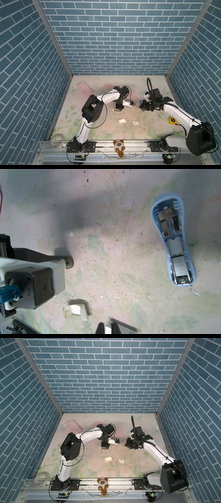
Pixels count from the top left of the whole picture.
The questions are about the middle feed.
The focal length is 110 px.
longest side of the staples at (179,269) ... 2 cm
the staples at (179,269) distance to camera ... 14 cm
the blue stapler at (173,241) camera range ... 14 cm
